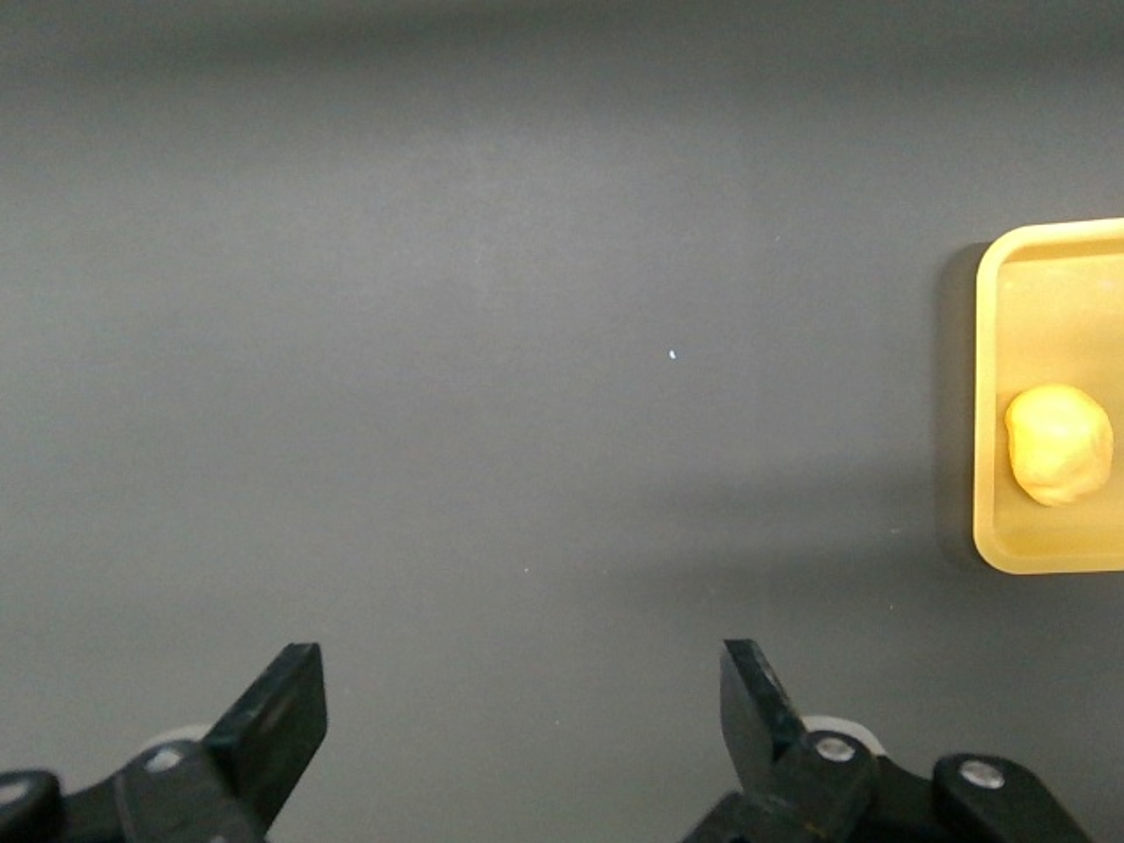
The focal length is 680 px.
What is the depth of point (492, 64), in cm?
52.9
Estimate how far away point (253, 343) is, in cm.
57.7
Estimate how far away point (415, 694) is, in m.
0.611
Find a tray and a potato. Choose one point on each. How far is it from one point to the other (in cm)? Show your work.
Tray: at (1054, 281), depth: about 51.4 cm
Potato: at (1061, 443), depth: about 48.0 cm
Offset in the image plane: about 12.4 cm
Depth offset = 51.4 - 48.0 = 3.4 cm
Straight-line distance = sqrt(offset in the image plane^2 + depth offset^2) = sqrt(12.4^2 + 3.4^2) = 12.9 cm
